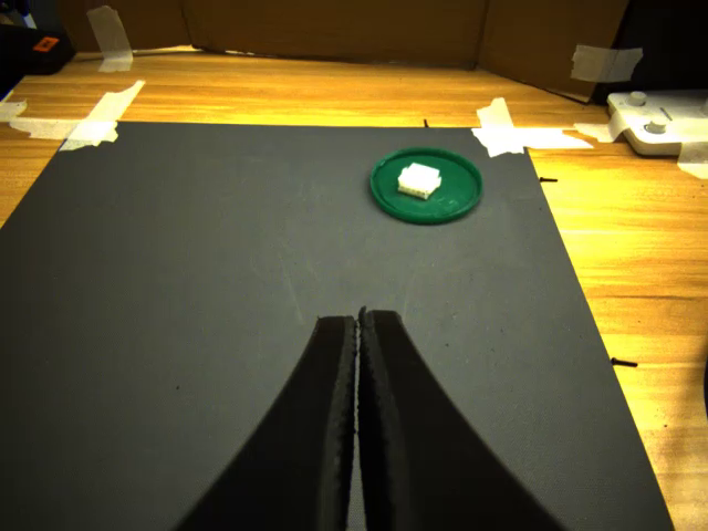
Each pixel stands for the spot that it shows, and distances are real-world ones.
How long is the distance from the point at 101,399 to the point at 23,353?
0.06 m

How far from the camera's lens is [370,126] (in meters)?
0.51

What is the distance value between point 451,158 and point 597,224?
0.11 metres

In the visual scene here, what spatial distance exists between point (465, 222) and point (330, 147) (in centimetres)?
11.2

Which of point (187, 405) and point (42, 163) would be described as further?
point (42, 163)

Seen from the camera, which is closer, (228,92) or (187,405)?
(187,405)

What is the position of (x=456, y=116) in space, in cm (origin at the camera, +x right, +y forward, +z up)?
(8.0, 53.6, 11.9)

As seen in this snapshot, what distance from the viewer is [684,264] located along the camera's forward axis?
1.351 feet

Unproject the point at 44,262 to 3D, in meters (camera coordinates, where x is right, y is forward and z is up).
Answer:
(-0.184, 0.401, 0.002)

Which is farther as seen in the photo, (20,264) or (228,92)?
(228,92)

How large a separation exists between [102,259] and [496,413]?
243 millimetres

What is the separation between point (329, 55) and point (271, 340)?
35.5 cm

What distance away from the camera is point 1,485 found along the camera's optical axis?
307 mm

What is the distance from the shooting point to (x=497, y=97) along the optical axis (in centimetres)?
55.1

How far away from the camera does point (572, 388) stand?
339 mm

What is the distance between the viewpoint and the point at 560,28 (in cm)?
54.0

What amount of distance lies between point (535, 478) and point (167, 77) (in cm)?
44.8

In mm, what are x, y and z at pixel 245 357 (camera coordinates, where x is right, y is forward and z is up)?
(-57, 347, -47)

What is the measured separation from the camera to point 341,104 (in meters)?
0.55

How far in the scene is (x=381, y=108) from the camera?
54.3 cm

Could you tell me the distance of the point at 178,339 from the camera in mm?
357
